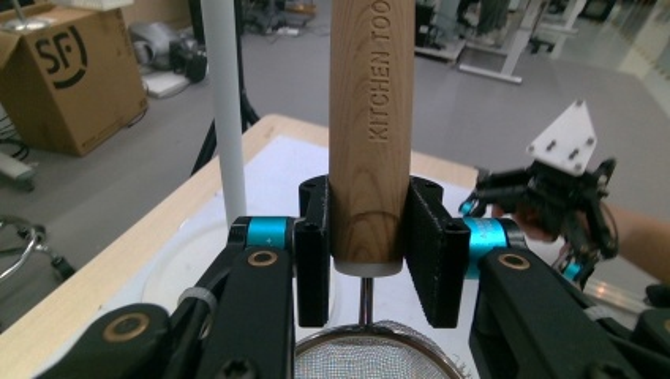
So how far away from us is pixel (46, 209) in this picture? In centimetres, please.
~128.1 centimetres
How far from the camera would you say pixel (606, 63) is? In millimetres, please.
~3442 millimetres
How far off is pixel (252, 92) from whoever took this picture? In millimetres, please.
~2189 millimetres
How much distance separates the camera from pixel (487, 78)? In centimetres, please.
~280.1 centimetres
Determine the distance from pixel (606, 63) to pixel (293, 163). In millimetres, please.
~4191 millimetres
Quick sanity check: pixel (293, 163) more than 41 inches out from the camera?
no
